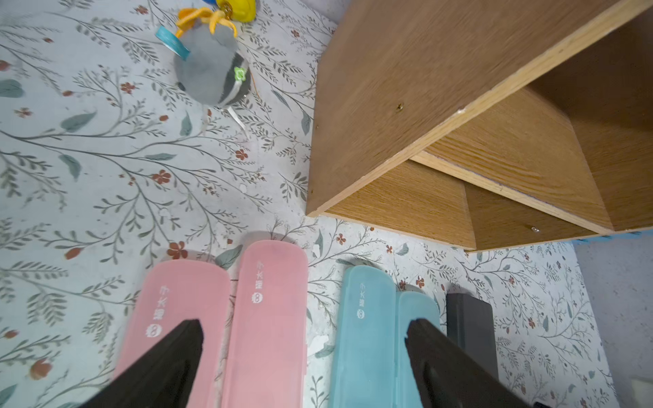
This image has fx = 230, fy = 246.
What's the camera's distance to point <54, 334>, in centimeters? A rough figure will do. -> Depth: 18 cm.
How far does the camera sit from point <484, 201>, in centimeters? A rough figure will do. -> Roughly 39 cm from the viewpoint.
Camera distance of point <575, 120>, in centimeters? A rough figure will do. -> About 30 cm.
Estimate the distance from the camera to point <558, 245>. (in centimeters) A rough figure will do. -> Approximately 53 cm.
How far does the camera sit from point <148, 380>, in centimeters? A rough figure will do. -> Approximately 6 cm.
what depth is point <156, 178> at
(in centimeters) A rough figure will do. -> I'd estimate 24 cm.
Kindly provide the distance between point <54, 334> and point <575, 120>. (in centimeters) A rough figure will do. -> 59 cm
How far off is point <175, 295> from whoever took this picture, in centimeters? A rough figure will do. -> That's 20 cm.
